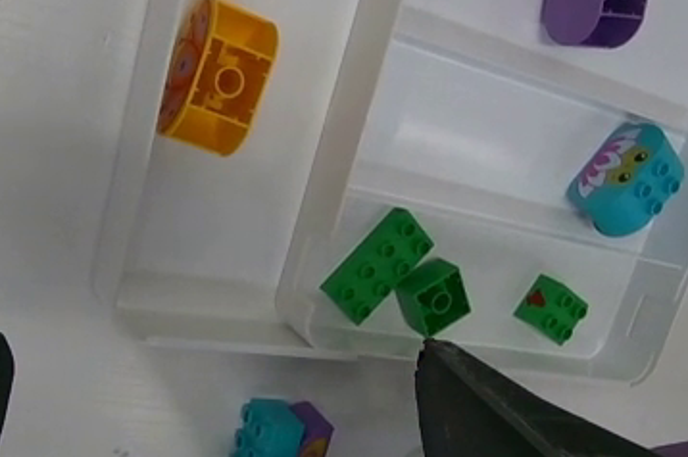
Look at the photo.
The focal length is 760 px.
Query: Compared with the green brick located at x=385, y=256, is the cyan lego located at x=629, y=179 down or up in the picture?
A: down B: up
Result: B
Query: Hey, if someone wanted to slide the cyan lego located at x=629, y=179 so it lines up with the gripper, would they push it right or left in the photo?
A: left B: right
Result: A
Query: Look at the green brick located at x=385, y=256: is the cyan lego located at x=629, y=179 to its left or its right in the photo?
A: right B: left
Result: A
